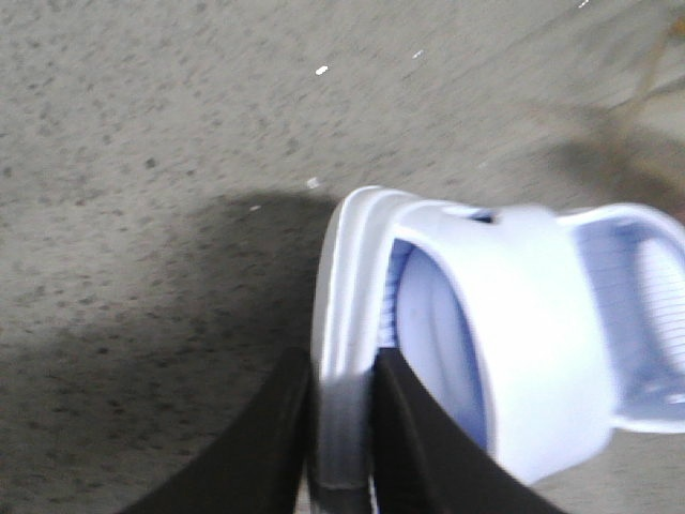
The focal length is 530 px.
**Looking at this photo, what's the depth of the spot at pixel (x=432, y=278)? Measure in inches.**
6.1 in from the camera.

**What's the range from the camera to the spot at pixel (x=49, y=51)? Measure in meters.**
Roughly 0.172 m.

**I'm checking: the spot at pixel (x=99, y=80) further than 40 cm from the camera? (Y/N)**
N

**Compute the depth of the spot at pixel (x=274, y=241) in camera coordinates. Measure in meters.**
The camera is 0.206 m from the spot at pixel (x=274, y=241).

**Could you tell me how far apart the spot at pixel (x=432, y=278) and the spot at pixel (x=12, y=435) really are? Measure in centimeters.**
Just about 11.9 cm.

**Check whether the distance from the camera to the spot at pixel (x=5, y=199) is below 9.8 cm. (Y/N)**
N

